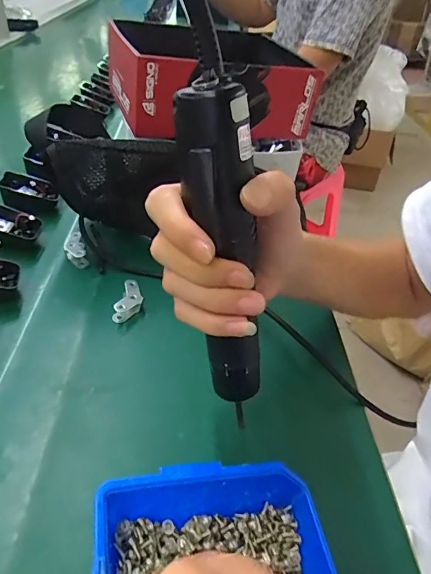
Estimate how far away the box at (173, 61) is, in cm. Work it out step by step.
Endpoints: (108, 74), (319, 94)
Actual size ~ 28.4 cm
Apparent size = sqrt((319 - 108)**2 + (94 - 74)**2) = 212 px
Focal length ~ 420 px
Distance = focal length * actual size / apparent size = 420 * 28.4 / 212 = 56.3 cm
